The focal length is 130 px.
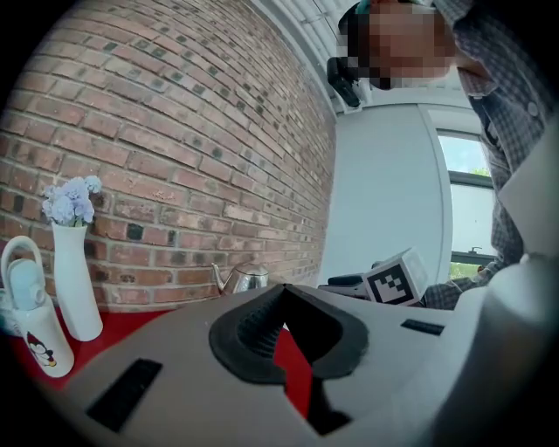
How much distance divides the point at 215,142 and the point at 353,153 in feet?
4.50

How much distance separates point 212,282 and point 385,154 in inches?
64.13

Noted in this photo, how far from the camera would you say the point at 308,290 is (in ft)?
0.31

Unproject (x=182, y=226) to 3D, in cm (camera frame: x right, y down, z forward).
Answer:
(-28.3, 1.1, 32.1)

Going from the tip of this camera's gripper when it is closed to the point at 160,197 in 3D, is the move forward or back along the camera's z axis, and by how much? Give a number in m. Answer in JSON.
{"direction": "forward", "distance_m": 0.156}

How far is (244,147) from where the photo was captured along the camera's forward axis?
45.0 cm

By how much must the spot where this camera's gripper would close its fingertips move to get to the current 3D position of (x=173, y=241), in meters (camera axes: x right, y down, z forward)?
(-0.310, -0.001, 0.194)

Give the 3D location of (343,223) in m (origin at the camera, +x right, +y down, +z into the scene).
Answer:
(0.582, 0.005, 1.183)

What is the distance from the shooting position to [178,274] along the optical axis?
316 mm

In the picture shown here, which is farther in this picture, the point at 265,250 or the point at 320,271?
the point at 320,271

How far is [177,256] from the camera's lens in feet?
1.03

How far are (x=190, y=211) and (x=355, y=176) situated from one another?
1.36 meters

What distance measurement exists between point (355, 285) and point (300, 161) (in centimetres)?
75.1

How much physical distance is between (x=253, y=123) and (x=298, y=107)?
46.1 centimetres

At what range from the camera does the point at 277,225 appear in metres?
0.66

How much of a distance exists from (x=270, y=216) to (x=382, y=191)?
3.481 ft

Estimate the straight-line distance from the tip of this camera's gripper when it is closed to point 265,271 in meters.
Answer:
0.26

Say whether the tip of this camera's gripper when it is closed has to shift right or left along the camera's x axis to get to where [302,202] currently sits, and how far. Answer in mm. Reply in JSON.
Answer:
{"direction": "right", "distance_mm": 122}

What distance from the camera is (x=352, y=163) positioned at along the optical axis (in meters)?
1.20

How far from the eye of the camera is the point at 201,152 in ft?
1.09

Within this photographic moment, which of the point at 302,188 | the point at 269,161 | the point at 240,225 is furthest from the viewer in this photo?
the point at 302,188

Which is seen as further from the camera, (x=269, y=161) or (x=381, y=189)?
(x=381, y=189)

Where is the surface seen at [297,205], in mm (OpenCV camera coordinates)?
(91, -102, 785)

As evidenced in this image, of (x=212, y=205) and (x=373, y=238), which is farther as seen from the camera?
(x=373, y=238)

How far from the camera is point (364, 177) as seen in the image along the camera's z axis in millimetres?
1115

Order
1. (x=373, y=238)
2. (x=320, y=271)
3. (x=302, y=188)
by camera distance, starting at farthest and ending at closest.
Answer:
(x=320, y=271)
(x=373, y=238)
(x=302, y=188)

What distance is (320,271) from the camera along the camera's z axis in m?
1.24
